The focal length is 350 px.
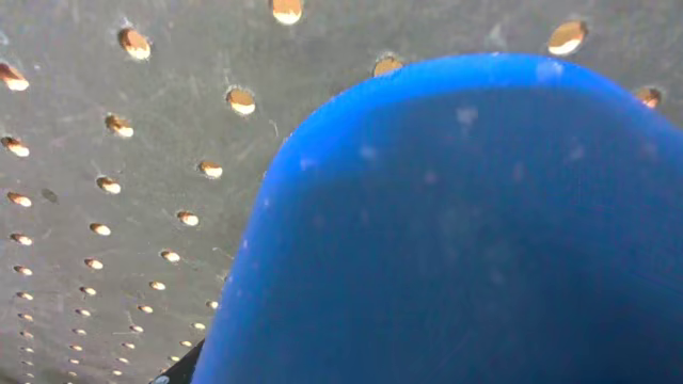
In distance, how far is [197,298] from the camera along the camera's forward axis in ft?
0.370

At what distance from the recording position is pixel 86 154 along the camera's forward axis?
0.075 meters

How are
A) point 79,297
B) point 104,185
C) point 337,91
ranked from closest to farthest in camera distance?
point 337,91
point 104,185
point 79,297

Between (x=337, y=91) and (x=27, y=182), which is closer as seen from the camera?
(x=337, y=91)

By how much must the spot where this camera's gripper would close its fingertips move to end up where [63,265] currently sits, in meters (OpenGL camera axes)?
(-0.085, 0.009, -0.007)

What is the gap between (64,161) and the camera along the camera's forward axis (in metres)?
0.077

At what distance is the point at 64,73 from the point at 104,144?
0.016 meters

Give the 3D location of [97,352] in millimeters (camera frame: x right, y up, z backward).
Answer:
(-108, -70, -155)

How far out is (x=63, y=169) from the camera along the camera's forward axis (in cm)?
7.9

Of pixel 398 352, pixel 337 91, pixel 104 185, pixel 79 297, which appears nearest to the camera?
pixel 398 352

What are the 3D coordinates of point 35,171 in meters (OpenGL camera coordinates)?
(-0.070, 0.006, -0.080)

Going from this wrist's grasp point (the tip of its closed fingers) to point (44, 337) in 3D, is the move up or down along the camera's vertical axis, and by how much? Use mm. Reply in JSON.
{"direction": "down", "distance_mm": 30}

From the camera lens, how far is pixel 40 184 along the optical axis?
82 mm

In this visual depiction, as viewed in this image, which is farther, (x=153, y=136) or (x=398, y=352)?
(x=153, y=136)

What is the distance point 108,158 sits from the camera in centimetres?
7.6

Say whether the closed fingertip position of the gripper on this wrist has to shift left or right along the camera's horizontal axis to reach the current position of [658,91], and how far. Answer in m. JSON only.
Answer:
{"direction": "right", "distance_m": 0.050}

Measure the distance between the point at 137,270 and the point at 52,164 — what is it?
1.59 inches

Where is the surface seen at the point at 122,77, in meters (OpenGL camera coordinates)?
(-0.039, 0.021, -0.062)

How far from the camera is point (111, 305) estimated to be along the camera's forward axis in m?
0.123

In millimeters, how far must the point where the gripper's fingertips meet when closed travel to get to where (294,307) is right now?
60

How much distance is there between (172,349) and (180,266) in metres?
0.066

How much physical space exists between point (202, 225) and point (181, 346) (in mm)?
81

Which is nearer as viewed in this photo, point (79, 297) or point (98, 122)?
point (98, 122)

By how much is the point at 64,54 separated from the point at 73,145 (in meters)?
0.021

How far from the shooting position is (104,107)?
2.63 inches

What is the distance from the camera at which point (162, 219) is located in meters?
0.088

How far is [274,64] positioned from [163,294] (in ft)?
0.298
